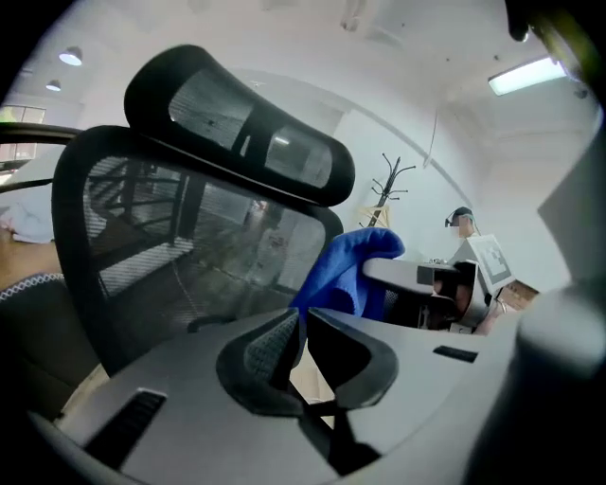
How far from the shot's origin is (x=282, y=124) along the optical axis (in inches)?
8.18

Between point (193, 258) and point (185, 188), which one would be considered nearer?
point (185, 188)

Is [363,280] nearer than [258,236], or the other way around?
[363,280]

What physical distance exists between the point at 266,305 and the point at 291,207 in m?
0.209

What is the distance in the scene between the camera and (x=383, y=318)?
5.38 inches

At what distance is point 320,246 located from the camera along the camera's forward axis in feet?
1.182

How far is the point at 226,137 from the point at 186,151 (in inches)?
2.26

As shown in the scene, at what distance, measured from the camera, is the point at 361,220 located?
4.372 feet

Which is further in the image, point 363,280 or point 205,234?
point 205,234

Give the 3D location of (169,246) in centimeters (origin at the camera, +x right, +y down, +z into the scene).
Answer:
(-17.7, 0.9, 15.2)

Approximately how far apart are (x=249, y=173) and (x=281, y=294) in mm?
248

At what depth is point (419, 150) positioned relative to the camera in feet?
3.865

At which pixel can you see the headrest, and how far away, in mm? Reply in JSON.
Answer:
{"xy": [237, 124], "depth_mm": 160}

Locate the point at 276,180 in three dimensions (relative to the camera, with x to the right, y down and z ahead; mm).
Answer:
(-41, -98, 223)

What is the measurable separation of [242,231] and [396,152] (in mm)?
1723

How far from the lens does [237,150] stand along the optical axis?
0.561ft

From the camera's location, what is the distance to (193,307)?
0.185 metres

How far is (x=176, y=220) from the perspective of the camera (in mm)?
152
